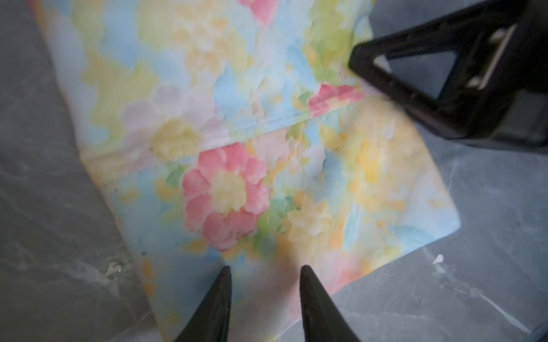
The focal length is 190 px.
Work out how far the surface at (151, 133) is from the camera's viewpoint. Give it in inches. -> 3.5 in, roughly.
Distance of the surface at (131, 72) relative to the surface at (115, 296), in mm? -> My estimate is 105 mm.
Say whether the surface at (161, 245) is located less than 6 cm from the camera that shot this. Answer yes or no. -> No
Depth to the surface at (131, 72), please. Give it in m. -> It's about 0.083 m away.
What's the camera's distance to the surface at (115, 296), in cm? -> That's 10.0 cm.
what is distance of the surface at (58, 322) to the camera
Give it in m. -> Around 0.093 m.
